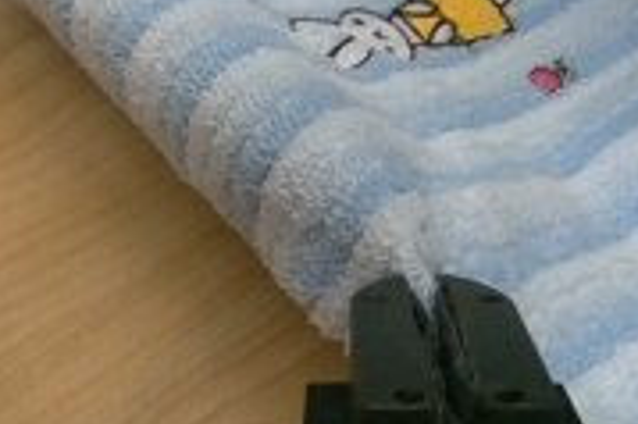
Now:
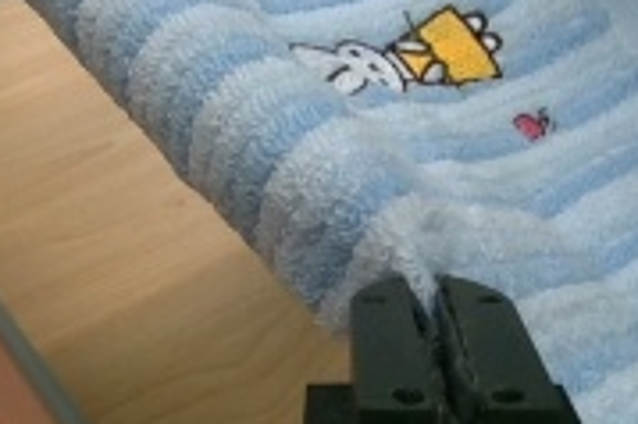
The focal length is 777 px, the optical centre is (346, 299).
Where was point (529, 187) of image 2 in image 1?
moved
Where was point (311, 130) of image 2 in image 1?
moved
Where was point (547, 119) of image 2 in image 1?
moved
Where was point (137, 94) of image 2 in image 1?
moved
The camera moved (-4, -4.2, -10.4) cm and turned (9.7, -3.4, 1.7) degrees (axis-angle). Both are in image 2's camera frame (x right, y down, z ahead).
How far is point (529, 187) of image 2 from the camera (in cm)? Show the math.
Same point in image 1: it moved, so can't triangulate
Depth ~ 17.2 cm
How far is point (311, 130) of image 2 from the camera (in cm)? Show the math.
Same point in image 1: it moved, so can't triangulate
Depth ~ 13.3 cm
